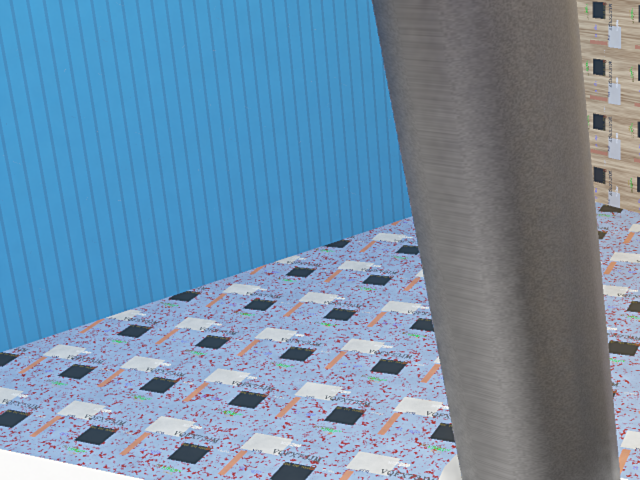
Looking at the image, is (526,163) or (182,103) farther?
(182,103)

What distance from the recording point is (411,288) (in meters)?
3.33

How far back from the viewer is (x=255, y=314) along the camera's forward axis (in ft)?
10.65

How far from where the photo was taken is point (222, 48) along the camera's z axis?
3.34 metres

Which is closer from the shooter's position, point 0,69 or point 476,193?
point 476,193

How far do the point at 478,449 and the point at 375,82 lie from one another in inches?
131.76

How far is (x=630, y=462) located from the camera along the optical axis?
2340mm

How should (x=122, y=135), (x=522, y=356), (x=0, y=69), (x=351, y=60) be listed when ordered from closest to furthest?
(x=522, y=356) → (x=0, y=69) → (x=122, y=135) → (x=351, y=60)

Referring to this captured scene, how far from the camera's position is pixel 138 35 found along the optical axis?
3173 mm

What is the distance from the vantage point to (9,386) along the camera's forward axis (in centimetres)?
294.0

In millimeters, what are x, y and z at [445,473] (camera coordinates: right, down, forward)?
(54, 100, 479)

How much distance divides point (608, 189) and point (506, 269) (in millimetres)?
3612

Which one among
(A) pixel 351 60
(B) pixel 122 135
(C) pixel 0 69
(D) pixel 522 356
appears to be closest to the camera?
(D) pixel 522 356

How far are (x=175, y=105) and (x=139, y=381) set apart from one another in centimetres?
85.9

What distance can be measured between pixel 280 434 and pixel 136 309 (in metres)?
0.94

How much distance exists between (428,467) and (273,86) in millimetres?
1501

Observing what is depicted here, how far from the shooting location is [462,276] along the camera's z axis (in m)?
0.38

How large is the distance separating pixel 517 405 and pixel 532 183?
3.49 inches

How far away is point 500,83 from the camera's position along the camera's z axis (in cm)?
33.3

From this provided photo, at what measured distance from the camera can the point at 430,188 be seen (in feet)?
1.19

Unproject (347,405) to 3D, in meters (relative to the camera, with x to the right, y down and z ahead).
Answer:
(0.066, 0.397, 2.681)

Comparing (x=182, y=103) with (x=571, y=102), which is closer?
(x=571, y=102)

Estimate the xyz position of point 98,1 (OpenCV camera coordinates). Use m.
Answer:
(-0.610, -0.657, 3.080)
